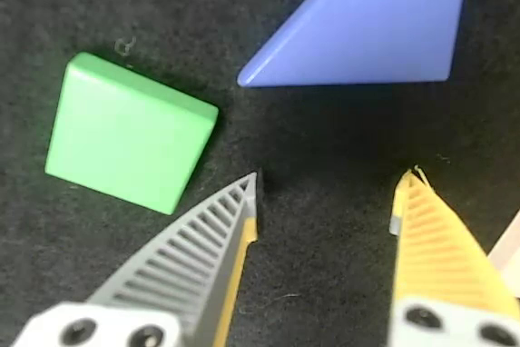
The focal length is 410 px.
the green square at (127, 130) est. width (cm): 3.5
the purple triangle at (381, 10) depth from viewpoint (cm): 8.5
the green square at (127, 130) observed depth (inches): 4.0
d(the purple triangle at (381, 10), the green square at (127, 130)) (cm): 6.6
